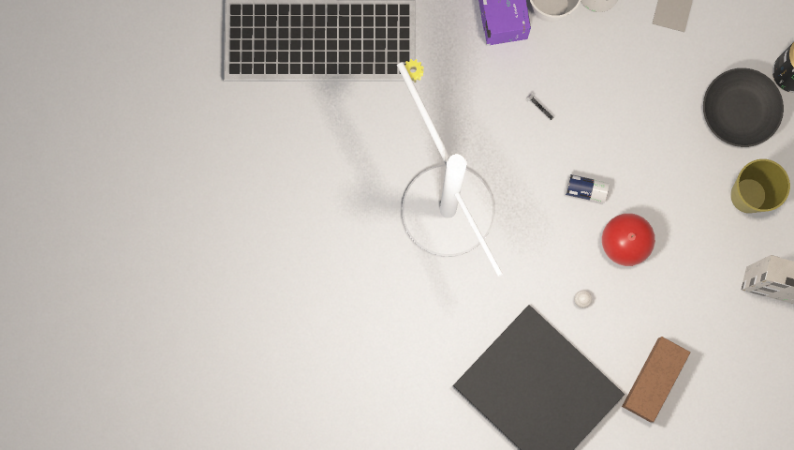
Question: Let me check the distance from the keyboard at <317, 39> to the battery at <587, 188>. (in meters) No need to be exact.
Answer: Approximately 0.5 m

Question: How far is the battery at <587, 188> from me, looking through this camera, in meters? No need to be exact.
Answer: Approximately 2.5 m

Question: Could you estimate how far the spot at <250, 1> is from the camera, in meters? No need to be exact.
Answer: Approximately 2.5 m

Question: depth of the box at <655, 379>
(in meters) No need to be exact.
Answer: Approximately 2.4 m

Question: Say the depth of the spot at <343, 78>. (in meters) No need to be exact.
Answer: Approximately 2.5 m

Question: is the keyboard at <317, 39> further away than 1 m from cam
Answer: Yes

Question: Give me the range from the camera to the spot at <415, 50>. (in meters) No need to be exact.
Answer: Approximately 2.5 m

Question: The spot at <755, 97> is how far from the camera, in meters? No need to be exact.
Answer: Approximately 2.5 m

